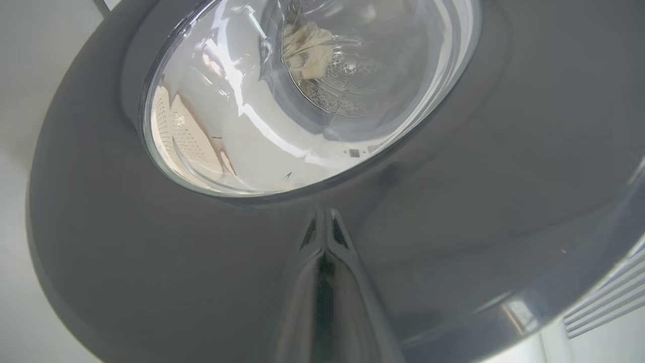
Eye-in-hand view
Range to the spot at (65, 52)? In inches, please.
15.3 in

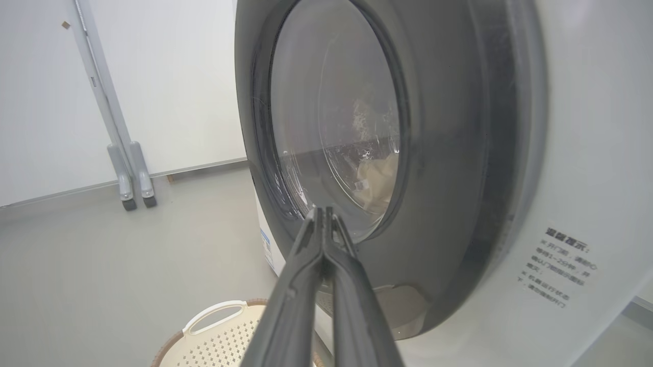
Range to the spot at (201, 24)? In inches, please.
37.9 in

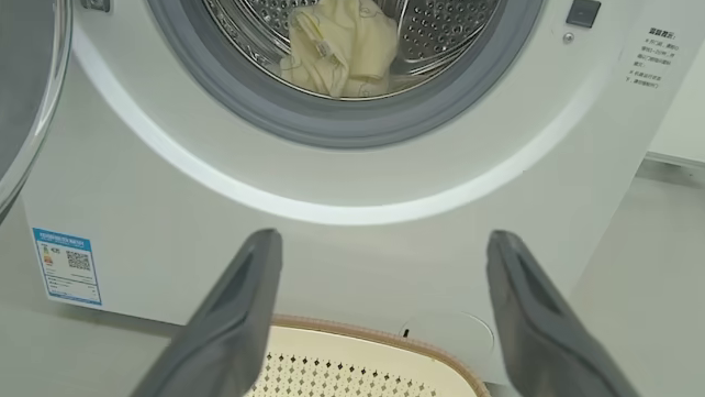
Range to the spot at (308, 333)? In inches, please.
20.8 in

